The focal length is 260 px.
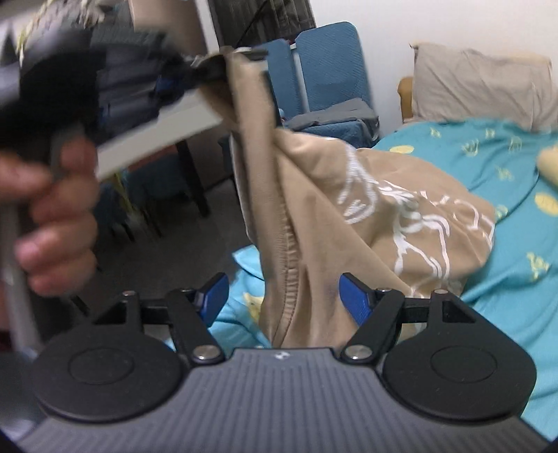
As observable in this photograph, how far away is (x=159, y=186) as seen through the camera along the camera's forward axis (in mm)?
1399

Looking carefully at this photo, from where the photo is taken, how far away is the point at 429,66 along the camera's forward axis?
2.586 feet

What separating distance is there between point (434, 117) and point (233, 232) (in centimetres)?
106.7

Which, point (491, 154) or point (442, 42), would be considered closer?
point (491, 154)

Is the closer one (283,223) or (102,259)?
(283,223)

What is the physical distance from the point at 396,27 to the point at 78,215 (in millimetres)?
1368

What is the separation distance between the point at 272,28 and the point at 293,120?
2.786ft

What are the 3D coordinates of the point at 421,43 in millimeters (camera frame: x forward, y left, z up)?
(801, -580, 738)

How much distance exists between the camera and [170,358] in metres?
0.05

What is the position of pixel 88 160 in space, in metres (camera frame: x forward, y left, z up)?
(0.110, 0.108, 0.031)

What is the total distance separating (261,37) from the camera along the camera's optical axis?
4.818 feet

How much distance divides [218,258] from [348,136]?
0.77 meters

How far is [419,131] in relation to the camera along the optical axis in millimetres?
714

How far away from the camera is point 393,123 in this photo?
1.20 m

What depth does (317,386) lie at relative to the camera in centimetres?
4.6

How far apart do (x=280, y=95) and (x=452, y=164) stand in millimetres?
1176

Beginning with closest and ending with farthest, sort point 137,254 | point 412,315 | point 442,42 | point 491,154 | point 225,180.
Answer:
1. point 412,315
2. point 491,154
3. point 442,42
4. point 137,254
5. point 225,180

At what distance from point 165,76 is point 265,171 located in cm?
8.2

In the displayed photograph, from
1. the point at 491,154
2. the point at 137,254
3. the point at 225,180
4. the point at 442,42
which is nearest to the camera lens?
the point at 491,154

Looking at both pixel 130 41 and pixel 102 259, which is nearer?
pixel 130 41

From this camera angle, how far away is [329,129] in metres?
1.00

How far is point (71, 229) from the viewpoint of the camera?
4.03 inches

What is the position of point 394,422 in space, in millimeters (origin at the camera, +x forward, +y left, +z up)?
(34, -20, -38)
